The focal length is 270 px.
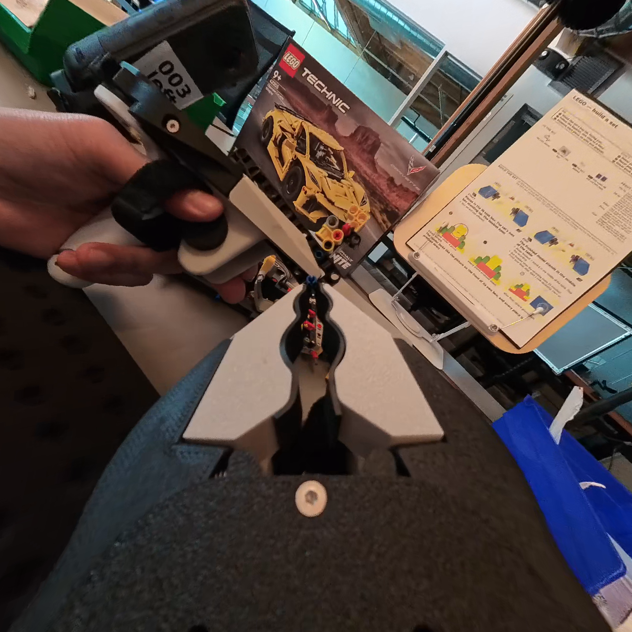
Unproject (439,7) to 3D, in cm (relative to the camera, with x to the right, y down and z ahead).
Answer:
(142.8, -355.5, 305.4)

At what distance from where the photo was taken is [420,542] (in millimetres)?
44

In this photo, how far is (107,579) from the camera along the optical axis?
41 millimetres

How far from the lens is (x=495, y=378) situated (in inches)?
54.88

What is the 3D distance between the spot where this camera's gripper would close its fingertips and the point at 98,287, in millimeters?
170

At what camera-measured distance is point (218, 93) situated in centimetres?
115.9

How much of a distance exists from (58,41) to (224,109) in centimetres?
104.2

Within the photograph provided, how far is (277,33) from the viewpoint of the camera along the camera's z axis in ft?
3.86

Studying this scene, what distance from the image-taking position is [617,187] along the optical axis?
48.2 centimetres

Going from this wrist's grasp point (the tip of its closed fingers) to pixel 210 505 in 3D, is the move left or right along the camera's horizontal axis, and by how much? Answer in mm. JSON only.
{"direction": "left", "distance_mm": 19}

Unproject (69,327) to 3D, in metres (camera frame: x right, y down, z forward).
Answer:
(-0.139, 0.006, 0.150)

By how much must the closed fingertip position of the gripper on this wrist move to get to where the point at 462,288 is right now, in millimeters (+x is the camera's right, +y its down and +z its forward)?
(280, -37, 352)

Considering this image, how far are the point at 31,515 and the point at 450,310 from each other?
2.28 meters

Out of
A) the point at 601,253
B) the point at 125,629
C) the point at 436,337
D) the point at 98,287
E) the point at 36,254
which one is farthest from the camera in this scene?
the point at 436,337

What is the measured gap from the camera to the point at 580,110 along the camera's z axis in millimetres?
507

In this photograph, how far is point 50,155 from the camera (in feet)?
0.41

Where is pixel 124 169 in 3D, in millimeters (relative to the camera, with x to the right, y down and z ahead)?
(-95, -73, 132)

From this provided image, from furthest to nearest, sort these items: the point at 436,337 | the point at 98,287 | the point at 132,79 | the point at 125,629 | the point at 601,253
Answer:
the point at 436,337 → the point at 601,253 → the point at 98,287 → the point at 132,79 → the point at 125,629

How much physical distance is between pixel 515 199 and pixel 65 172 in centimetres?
64.6

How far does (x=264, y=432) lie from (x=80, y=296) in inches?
6.83

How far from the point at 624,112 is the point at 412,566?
4.48m

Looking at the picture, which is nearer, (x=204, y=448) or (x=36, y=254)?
(x=204, y=448)

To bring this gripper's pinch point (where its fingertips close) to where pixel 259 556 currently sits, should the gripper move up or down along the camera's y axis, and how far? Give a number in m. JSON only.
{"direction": "down", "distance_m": 0.054}

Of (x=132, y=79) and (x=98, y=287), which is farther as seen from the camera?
(x=98, y=287)

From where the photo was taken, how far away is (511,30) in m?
2.78

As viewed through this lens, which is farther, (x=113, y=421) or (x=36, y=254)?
(x=36, y=254)

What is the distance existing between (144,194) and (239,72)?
0.422 feet
